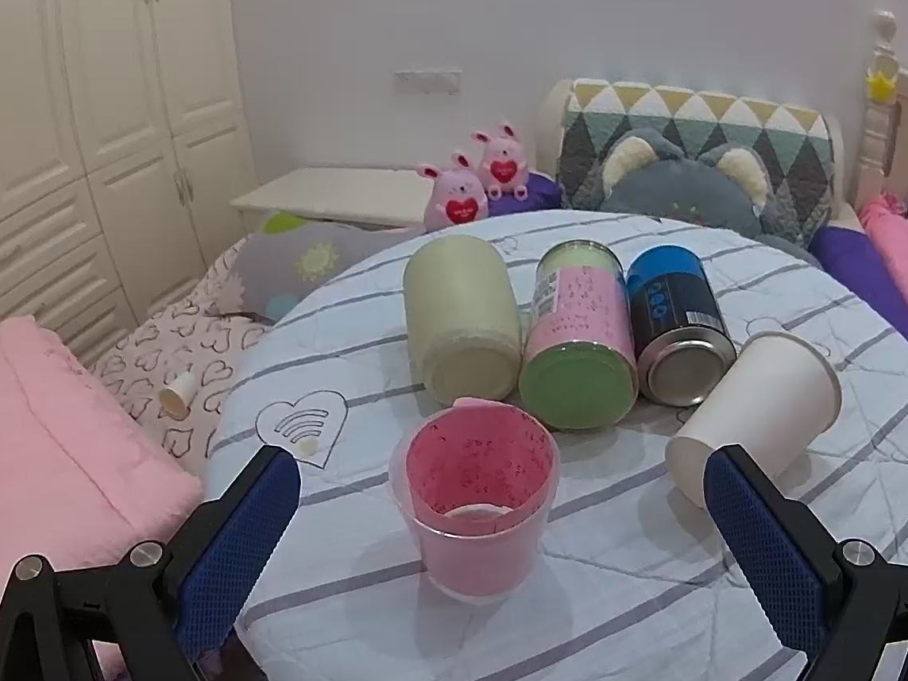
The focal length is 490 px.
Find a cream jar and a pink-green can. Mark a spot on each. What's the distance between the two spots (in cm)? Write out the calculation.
Cream jar: at (462, 326), depth ≈ 27.8 cm
Pink-green can: at (577, 342), depth ≈ 25.3 cm
Offset across the image ≈ 6.2 cm
Depth offset = 27.8 − 25.3 = 2.5 cm
Total distance = √(offset across the image² + depth offset²) = √(6.2² + 2.5²) = 6.7 cm
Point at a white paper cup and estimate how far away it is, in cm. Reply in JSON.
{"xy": [756, 414], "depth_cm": 20.5}
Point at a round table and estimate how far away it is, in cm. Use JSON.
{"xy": [589, 644], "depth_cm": 16.7}
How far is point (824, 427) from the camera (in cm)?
21.8
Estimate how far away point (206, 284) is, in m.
1.339
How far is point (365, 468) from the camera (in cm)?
25.7
